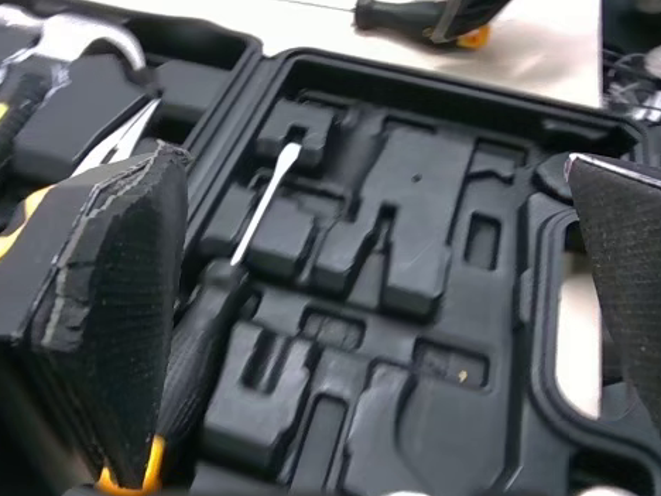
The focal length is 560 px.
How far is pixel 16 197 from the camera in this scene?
0.25 metres

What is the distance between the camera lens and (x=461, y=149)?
0.26 m

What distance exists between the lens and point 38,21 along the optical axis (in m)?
0.30

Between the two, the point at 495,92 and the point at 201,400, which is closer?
the point at 201,400

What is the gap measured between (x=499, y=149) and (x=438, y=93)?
0.139ft

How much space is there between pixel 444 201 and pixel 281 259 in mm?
76

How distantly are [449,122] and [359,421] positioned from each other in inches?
6.69

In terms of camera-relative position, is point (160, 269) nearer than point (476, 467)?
Yes

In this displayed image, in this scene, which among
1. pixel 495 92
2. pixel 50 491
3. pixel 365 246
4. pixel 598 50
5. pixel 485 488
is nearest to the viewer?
pixel 50 491

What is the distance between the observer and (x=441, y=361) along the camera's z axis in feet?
0.72

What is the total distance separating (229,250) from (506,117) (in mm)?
156

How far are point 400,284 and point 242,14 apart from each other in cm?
24.6

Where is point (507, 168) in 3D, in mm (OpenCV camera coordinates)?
(87, -39, 267)

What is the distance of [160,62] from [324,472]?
224mm

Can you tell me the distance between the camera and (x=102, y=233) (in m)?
0.06

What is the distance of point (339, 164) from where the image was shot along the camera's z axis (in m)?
0.27

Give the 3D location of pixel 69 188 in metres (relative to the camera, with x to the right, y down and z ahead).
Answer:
(-0.034, -0.008, 0.071)

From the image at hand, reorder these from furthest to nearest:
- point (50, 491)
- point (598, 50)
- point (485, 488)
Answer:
point (598, 50) → point (485, 488) → point (50, 491)

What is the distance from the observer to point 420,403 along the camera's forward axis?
202 millimetres

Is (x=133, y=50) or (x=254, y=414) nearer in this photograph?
(x=254, y=414)

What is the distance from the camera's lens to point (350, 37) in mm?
357

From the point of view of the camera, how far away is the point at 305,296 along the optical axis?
8.93 inches

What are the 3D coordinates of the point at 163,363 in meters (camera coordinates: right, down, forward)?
(-0.026, 0.018, 0.086)
